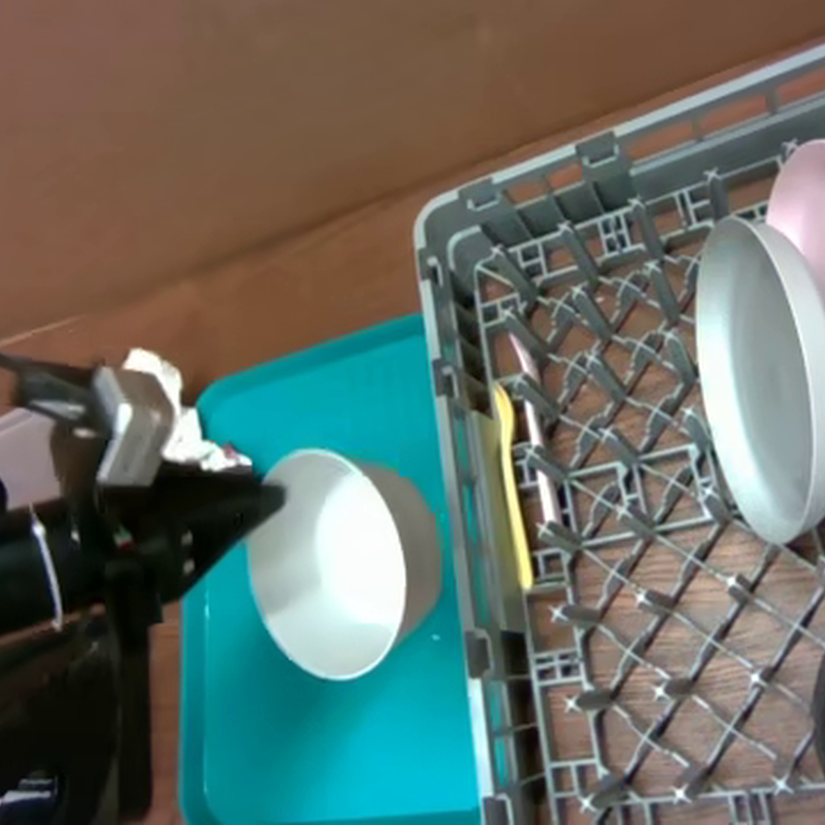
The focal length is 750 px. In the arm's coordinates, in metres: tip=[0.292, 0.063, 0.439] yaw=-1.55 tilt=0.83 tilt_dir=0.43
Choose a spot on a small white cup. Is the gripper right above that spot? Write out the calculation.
Small white cup: at (347, 548)
Where the gripper would land: (739, 661)
Error right in the image ≈ -0.199 m
Error up in the image ≈ 0.061 m
Image right, in the arm's axes = (cos(yaw), sin(yaw)) = (cos(-1.55), sin(-1.55)) = (0.021, -1.000)
Image up, in the arm's axes = (-sin(yaw), cos(yaw)) = (1.000, 0.021)
Move = error right × image right + error up × image up = -0.199 × (0.021, -1.000) + 0.061 × (1.000, 0.021) = (0.057, 0.200) m
Target = tip + move = (0.292, 0.063) + (0.057, 0.200) = (0.349, 0.263) m
Length of the move = √(0.057² + 0.200²) = 0.208 m
Lined up (within 0.02 m)? 0.208 ≥ 0.02, so no
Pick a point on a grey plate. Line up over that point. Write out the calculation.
Grey plate: at (764, 335)
Where the gripper would land: (739, 661)
Error right in the image ≈ 0.039 m
Error up in the image ≈ 0.182 m
Image right, in the arm's axes = (cos(yaw), sin(yaw)) = (cos(-1.55), sin(-1.55)) = (0.021, -1.000)
Image up, in the arm's axes = (-sin(yaw), cos(yaw)) = (1.000, 0.021)
Move = error right × image right + error up × image up = 0.039 × (0.021, -1.000) + 0.182 × (1.000, 0.021) = (0.183, -0.035) m
Target = tip + move = (0.292, 0.063) + (0.183, -0.035) = (0.475, 0.028) m
Length of the move = √(0.183² + (-0.035)²) = 0.186 m
Lined up before moving (within 0.02 m)? 0.186 ≥ 0.02, so no
